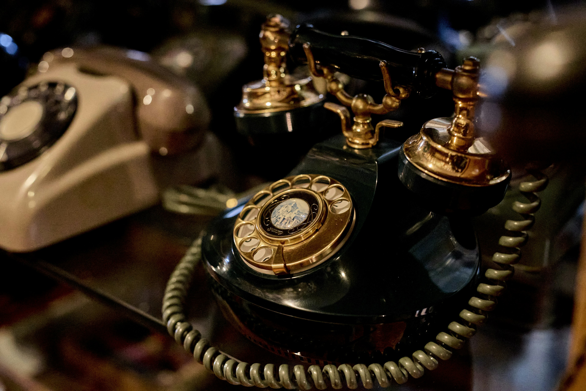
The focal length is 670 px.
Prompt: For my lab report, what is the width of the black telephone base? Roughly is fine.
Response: Approximately 0.16 m

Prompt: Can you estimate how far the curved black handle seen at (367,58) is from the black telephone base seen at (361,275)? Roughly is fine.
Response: Approximately 0.13 m

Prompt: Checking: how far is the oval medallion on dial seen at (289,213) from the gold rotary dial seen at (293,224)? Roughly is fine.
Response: Approximately 0.01 m

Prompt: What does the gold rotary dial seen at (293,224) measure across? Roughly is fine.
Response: Approximately 0.08 m

